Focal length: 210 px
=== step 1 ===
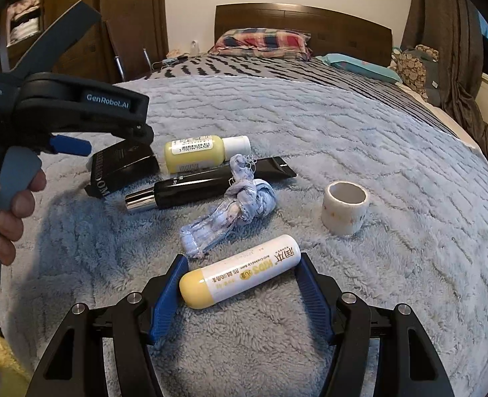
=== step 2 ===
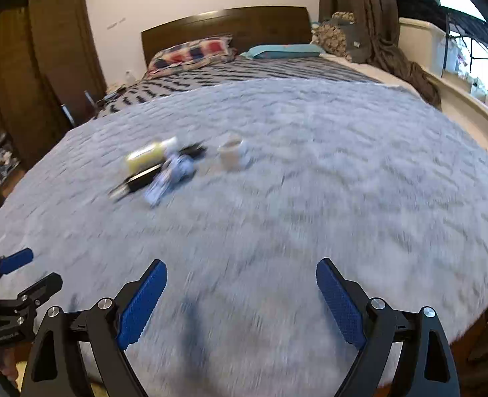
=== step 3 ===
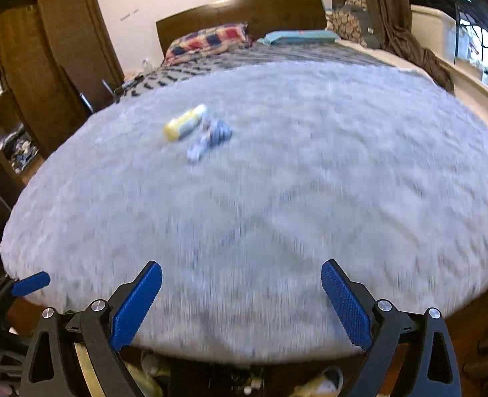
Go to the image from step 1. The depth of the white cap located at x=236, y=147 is 18.7 cm.
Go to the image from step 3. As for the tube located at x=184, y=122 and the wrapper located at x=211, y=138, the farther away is the tube.
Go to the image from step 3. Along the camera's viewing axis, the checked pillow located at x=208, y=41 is 113.7 cm out.
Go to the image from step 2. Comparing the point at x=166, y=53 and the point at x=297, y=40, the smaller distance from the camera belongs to the point at x=166, y=53.
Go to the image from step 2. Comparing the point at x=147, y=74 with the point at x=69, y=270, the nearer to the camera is the point at x=69, y=270.
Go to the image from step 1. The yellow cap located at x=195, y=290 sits 9.0 cm from the camera.
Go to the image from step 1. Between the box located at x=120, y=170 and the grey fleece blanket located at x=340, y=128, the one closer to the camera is the box.
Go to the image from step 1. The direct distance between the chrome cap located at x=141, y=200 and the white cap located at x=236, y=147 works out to 9.6 cm.
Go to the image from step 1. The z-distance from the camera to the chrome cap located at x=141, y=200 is 15.1 cm.
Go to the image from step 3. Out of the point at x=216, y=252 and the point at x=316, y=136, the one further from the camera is the point at x=316, y=136.
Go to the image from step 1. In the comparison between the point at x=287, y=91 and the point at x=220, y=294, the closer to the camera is the point at x=220, y=294.
